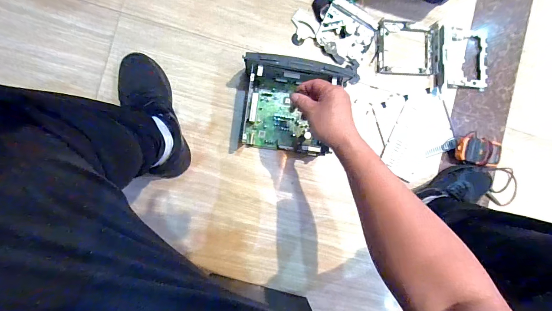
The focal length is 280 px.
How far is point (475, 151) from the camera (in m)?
0.643
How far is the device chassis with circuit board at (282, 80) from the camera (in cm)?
57.8
